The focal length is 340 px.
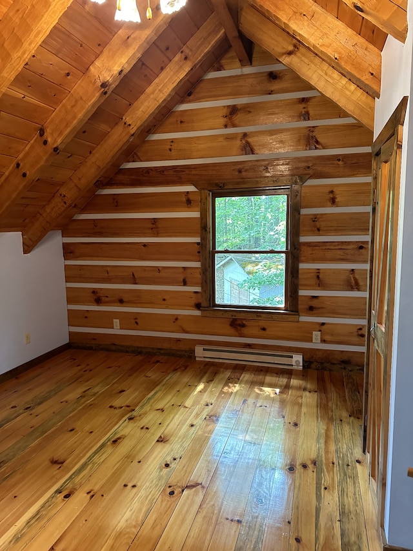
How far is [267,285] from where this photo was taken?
3656 millimetres

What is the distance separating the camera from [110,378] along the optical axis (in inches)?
138

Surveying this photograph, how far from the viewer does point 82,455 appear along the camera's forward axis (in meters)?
2.32

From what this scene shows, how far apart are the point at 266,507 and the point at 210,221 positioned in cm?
262

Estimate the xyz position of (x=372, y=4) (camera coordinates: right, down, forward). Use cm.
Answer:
(64, -105, 134)

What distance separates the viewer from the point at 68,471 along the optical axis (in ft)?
7.11

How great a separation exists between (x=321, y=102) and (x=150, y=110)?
1.60 m

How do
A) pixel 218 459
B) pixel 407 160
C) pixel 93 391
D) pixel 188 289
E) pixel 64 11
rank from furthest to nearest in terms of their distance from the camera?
1. pixel 188 289
2. pixel 93 391
3. pixel 218 459
4. pixel 64 11
5. pixel 407 160

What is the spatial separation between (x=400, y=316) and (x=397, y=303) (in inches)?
2.2

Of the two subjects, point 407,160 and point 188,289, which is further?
point 188,289

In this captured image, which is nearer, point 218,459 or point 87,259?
point 218,459

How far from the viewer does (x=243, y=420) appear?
2.71 meters

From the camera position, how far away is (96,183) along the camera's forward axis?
3.85 meters

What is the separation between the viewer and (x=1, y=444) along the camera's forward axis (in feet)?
8.05

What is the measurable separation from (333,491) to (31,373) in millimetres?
3087

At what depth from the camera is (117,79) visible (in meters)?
2.44

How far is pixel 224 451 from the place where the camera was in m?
2.34

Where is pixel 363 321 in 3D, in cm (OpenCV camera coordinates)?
(154, 45, 338)

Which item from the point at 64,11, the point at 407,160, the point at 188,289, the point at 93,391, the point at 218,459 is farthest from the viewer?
the point at 188,289

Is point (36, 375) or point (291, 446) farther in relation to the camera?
point (36, 375)

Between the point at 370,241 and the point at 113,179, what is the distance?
9.41 feet

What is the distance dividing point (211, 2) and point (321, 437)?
3.09m

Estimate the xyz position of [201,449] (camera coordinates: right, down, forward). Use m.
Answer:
(-0.04, 1.20, 2.36)
